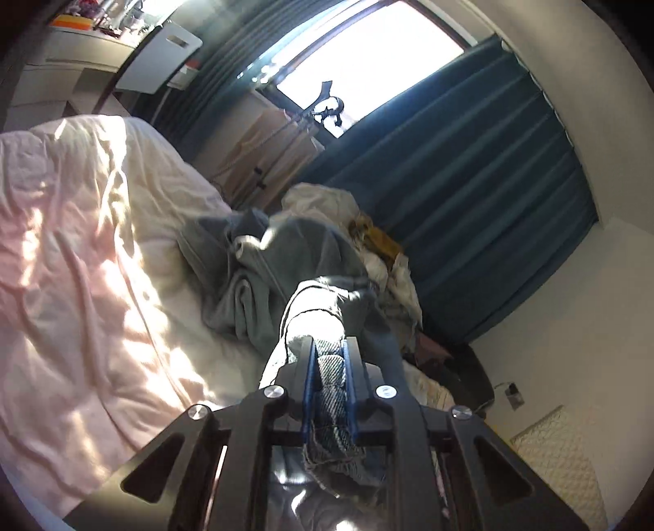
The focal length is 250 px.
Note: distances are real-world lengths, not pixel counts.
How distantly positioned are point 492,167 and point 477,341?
3.970ft

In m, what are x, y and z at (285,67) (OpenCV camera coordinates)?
(-0.267, -1.376, 1.187)

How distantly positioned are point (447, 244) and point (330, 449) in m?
1.55

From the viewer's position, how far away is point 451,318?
5.176ft

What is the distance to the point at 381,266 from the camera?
1.01 meters

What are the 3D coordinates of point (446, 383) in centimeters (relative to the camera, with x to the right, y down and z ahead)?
(55.6, 48.5, 98.4)

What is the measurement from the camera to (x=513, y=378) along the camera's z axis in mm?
1086

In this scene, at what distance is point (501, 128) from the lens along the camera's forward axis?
1.04 m

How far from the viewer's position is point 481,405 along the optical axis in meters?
1.06

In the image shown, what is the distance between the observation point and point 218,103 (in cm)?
111.0

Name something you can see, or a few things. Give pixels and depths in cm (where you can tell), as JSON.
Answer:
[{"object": "blue curtain", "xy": [470, 204], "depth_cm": 129.0}, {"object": "rumpled pink-white duvet", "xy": [82, 253]}, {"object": "bright window", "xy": [368, 53]}, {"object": "grey-blue denim garment", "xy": [262, 266], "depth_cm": 27.7}]

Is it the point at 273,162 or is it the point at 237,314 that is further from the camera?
the point at 273,162

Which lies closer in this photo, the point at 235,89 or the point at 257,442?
the point at 257,442

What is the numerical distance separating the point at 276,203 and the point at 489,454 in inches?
54.63

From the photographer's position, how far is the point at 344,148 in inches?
48.22

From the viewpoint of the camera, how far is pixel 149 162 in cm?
33.6

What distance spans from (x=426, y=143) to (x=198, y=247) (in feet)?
4.49

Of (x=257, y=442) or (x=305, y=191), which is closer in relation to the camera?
(x=257, y=442)
